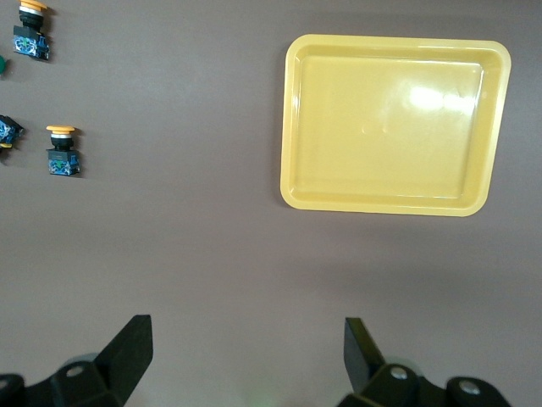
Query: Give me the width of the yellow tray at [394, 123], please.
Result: 13.2 inches
